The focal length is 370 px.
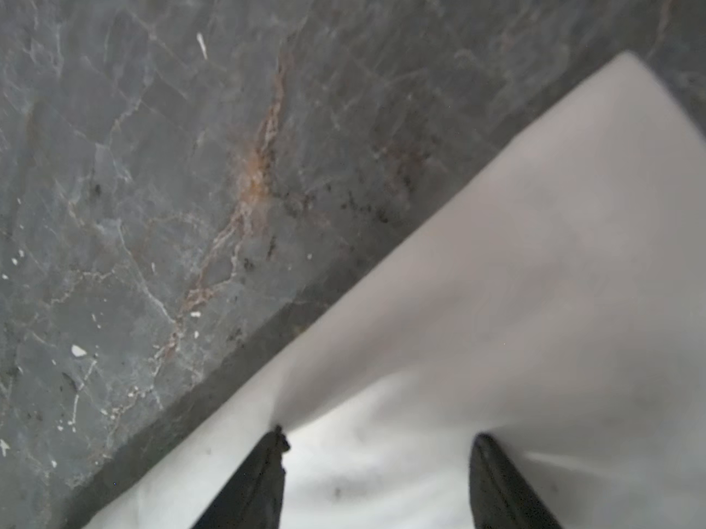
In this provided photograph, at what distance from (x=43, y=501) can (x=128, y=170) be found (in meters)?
0.20

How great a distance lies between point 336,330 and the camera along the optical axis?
4.21 inches

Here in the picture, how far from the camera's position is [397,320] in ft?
0.32

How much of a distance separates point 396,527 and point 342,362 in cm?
5.1

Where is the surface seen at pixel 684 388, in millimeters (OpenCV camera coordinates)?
(68, 24, 72)

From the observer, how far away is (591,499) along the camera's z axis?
0.09 meters

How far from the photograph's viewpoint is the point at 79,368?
0.17 metres

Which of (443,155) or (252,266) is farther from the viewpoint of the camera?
(252,266)

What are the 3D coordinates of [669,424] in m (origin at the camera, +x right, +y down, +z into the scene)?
(0.067, 0.031, 0.075)

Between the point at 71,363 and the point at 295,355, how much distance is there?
0.392ft

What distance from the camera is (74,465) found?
196mm

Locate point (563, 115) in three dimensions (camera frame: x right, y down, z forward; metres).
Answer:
(0.043, -0.028, 0.070)

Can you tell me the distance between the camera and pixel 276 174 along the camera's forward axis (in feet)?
0.34

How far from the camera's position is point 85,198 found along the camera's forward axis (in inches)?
5.51

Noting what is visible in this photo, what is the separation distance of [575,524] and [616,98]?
0.300 ft

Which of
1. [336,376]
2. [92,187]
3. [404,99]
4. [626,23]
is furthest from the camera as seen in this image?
[92,187]

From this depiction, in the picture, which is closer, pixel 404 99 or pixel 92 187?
pixel 404 99

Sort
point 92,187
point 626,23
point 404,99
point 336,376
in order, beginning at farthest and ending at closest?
point 92,187 → point 336,376 → point 404,99 → point 626,23

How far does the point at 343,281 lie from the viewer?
0.337ft

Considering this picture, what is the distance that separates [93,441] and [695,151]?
0.24 meters

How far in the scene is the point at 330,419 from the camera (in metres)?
0.11

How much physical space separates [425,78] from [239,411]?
11.5cm
